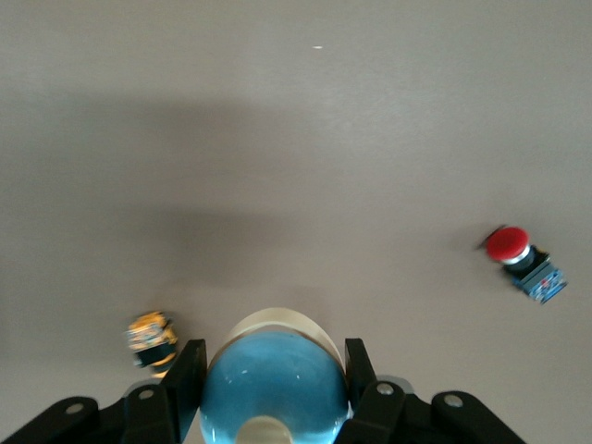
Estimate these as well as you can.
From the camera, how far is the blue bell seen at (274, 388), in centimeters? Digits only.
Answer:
12.3
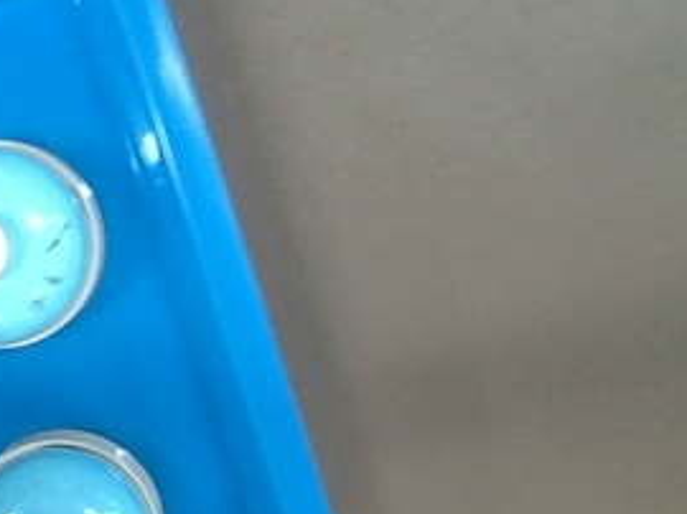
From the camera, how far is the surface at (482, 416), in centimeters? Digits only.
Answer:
32.5
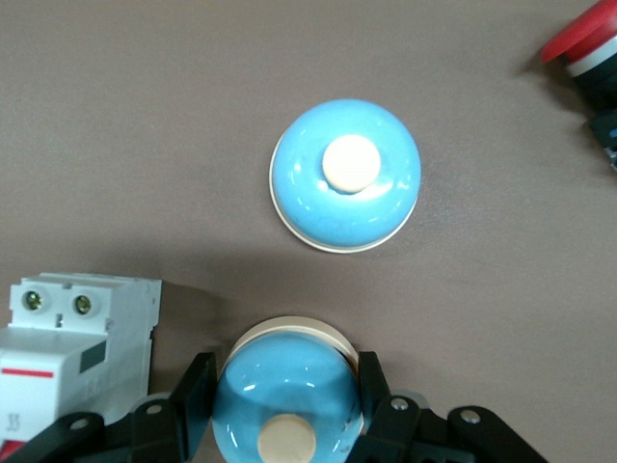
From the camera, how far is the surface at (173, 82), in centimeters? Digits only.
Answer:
16.5
